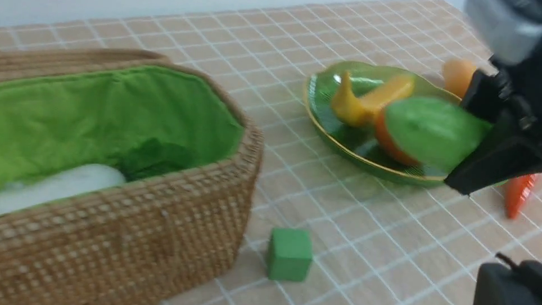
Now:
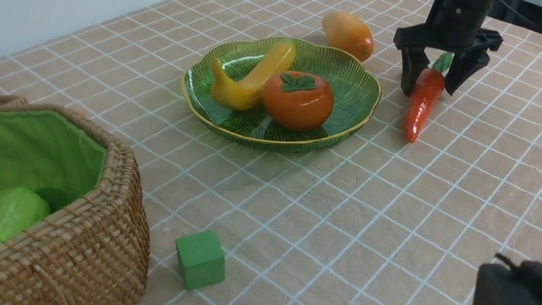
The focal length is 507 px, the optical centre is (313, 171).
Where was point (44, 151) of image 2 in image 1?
[183, 110]
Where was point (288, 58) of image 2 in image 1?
[406, 91]
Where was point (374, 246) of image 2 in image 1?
[453, 300]
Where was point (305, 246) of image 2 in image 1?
[385, 276]
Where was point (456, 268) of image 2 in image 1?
out of view
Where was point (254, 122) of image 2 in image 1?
[359, 141]
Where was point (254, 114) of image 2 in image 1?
[360, 134]
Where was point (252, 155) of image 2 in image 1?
[352, 172]
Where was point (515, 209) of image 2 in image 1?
out of view
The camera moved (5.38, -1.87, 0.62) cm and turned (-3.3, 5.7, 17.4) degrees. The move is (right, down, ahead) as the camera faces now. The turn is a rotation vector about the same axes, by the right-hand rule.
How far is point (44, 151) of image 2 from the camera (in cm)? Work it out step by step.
Same point in image 1: (183, 110)
Lens distortion: small
With the camera's turn undone = (183, 110) rotated by (3.3, -5.7, -17.4) degrees = (110, 129)
Parallax in x = 110 - 44 = 66 px
Pixels from centre = 110 - 313 = -203 px
Depth = (focal length * move right - pixels from centre * move ahead) / parallax = (507 * 5.38 - (-203) * 0.62) / 66 = (2727.66 - (-125.86)) / 66 = 2853.52 / 66 = 43.2 cm
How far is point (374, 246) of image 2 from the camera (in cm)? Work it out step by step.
Same point in image 1: (453, 300)
Lens distortion: small
With the camera's turn undone = (453, 300) rotated by (3.3, -5.7, -17.4) degrees = (426, 229)
Parallax in x = 426 - 374 = 52 px
Pixels from centre = 426 - 313 = 113 px
Depth = (focal length * move right - pixels from centre * move ahead) / parallax = (507 * 5.38 - 113 * 0.62) / 52 = (2727.66 - 70.06) / 52 = 2657.6 / 52 = 51.1 cm
